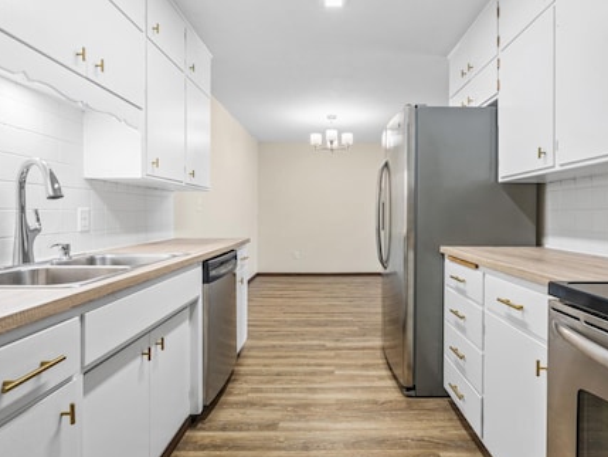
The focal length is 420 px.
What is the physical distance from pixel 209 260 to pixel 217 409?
849 mm

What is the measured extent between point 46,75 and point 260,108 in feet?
12.7

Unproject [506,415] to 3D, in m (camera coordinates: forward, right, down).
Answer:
(1.63, 0.79, 0.72)

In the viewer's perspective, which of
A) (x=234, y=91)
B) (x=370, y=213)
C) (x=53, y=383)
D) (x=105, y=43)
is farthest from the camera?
(x=370, y=213)

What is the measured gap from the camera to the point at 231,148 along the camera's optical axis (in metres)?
5.68

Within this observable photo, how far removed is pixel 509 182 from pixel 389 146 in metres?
0.89

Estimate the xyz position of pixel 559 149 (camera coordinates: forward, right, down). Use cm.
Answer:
(178, 112, -35)

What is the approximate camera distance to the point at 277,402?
2.56 metres

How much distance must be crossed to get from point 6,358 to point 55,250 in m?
1.24

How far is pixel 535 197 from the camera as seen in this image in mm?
2506

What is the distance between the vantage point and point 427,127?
250 centimetres

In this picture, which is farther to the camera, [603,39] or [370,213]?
[370,213]

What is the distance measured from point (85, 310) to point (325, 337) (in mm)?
2834

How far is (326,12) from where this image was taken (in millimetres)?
2630

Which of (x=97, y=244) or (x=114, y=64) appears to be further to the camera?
(x=97, y=244)

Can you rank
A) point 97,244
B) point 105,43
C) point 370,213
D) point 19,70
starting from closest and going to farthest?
point 19,70 → point 105,43 → point 97,244 → point 370,213

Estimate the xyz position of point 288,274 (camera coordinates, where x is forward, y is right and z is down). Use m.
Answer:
(7.74, -0.26, 0.82)

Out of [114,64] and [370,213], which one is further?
[370,213]

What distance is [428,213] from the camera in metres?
2.51

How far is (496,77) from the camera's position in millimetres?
2396

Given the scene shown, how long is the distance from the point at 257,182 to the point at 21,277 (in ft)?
20.0

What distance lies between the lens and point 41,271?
173cm

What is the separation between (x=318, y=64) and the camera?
142 inches
